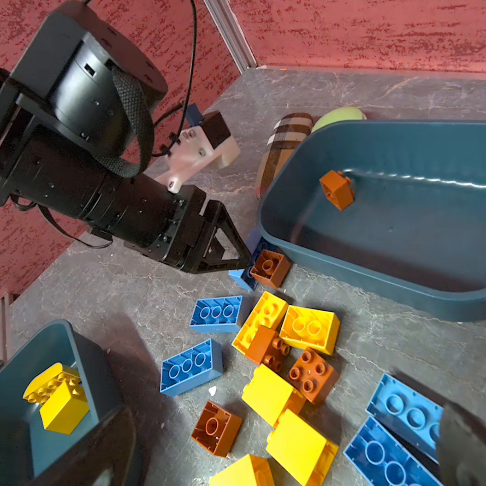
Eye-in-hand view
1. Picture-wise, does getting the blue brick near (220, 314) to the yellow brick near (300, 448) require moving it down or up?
down
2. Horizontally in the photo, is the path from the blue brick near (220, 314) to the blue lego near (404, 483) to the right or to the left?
right
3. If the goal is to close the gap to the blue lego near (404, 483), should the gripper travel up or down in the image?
down
